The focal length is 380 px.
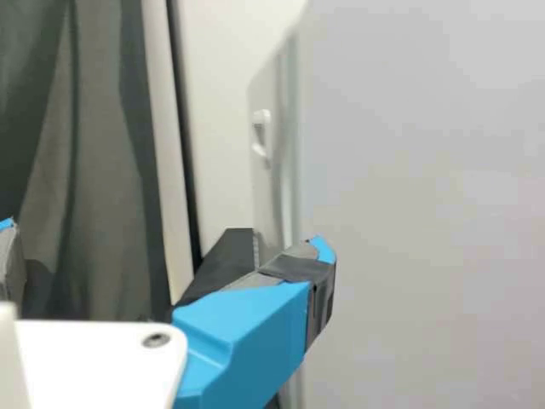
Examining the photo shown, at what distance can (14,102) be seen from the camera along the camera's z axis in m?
0.70

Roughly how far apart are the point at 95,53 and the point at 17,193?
0.30 metres

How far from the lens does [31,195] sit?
28.51 inches

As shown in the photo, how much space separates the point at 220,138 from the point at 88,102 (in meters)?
0.25

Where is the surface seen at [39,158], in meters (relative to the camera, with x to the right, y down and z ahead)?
(-0.432, -0.088, 0.723)

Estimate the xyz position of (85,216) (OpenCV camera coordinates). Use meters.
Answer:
(-0.361, 0.021, 0.750)

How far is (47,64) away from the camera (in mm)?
705

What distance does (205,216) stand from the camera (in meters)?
0.81

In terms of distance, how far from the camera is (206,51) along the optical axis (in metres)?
0.75

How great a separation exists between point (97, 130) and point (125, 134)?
0.05 meters

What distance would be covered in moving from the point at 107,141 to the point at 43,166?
0.419ft

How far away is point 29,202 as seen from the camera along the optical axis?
0.72 meters

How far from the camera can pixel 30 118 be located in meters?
0.71

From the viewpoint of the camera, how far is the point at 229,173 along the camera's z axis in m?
0.79

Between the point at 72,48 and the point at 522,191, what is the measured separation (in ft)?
2.46

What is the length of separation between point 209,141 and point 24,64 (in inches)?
13.82

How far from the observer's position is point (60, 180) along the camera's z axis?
0.73 metres

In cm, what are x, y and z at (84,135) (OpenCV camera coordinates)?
(-35.0, -13.4, 72.6)
